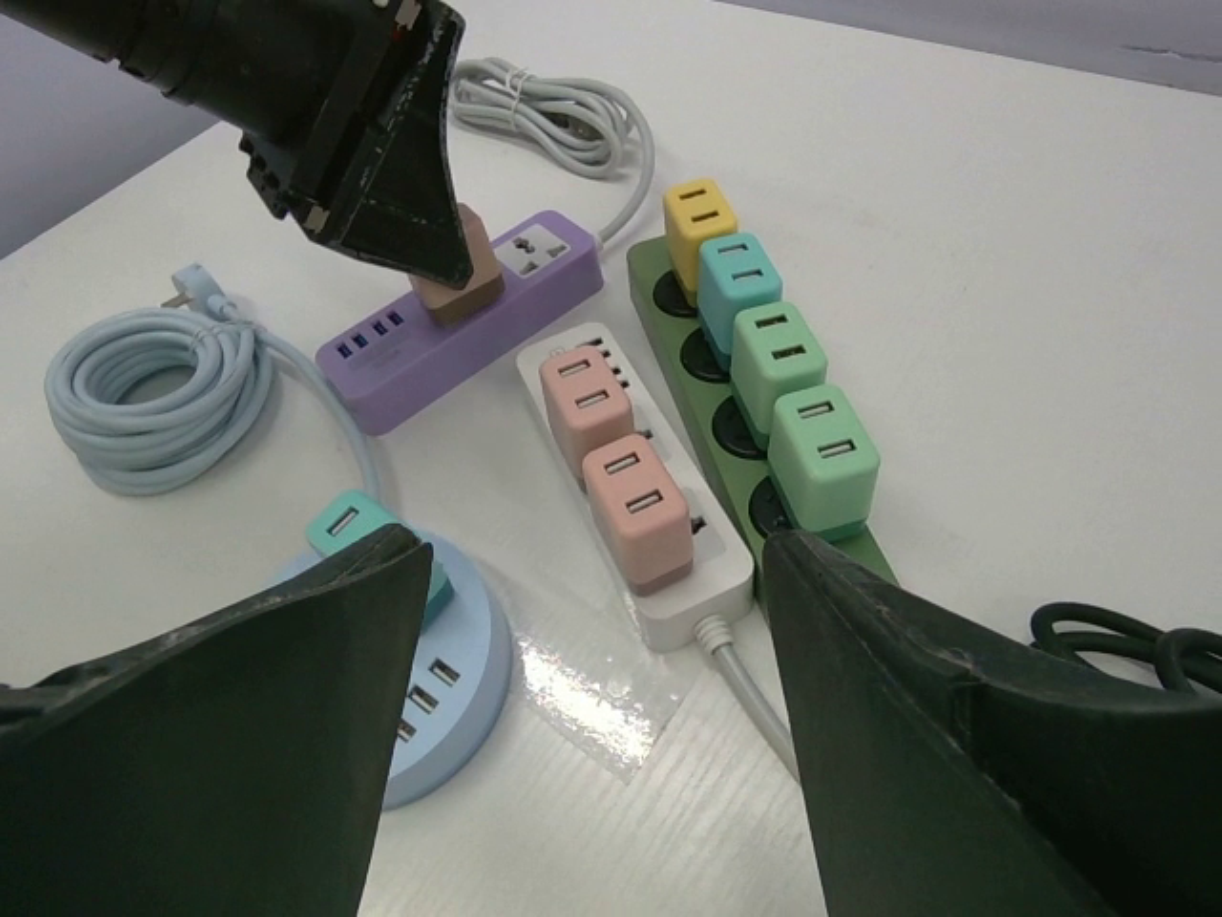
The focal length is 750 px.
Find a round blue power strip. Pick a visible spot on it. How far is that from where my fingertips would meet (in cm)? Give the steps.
Where the fingertips would meet: pixel (593, 546), depth ≈ 14.9 cm
Round blue power strip: pixel (464, 650), depth ≈ 27.8 cm
Ahead = object depth - fingertip depth = 27.8 - 14.9 = 12.9 cm
Right of the fingertips ≈ -5.0 cm
Down from the fingertips ≈ 5.5 cm
Straight-line distance = √(ahead² + right² + down²) = √(12.9² + (-5.0)² + 5.5²) = 14.9 cm
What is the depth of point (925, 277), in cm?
39.5
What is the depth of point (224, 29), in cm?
24.0
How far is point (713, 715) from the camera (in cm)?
27.9
